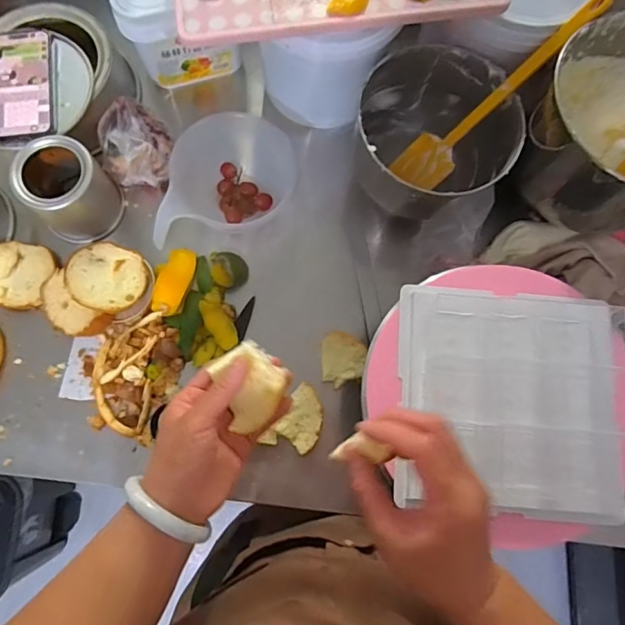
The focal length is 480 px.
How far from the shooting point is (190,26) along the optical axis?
0.502m

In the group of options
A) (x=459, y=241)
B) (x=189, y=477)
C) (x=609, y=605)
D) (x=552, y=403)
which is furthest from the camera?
(x=609, y=605)

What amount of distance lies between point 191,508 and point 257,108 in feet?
2.178

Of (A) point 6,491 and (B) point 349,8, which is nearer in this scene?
(B) point 349,8

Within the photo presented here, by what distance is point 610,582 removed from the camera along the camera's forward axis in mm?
1039

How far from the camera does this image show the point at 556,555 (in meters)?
1.213

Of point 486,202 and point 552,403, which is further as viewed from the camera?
point 486,202

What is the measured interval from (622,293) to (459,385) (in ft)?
1.060

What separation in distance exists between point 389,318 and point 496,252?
8.62 inches

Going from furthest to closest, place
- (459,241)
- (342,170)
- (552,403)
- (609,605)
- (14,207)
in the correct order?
(609,605) → (342,170) → (14,207) → (459,241) → (552,403)

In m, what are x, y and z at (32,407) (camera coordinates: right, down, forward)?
(-0.356, 0.121, 0.606)

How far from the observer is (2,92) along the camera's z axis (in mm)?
604

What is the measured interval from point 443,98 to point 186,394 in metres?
0.541

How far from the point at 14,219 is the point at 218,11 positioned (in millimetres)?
393

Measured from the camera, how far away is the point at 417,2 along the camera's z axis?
51.1 centimetres

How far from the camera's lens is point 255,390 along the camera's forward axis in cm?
39.0

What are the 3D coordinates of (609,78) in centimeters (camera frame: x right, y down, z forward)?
(37.3, -29.5, 59.9)

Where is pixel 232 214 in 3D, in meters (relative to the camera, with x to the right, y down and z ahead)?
(-0.107, -0.132, 0.641)

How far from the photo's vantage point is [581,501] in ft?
1.545

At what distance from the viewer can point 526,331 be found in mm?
505

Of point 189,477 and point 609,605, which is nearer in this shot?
point 189,477

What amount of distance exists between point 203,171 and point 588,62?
1.663ft

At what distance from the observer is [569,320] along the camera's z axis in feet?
1.663
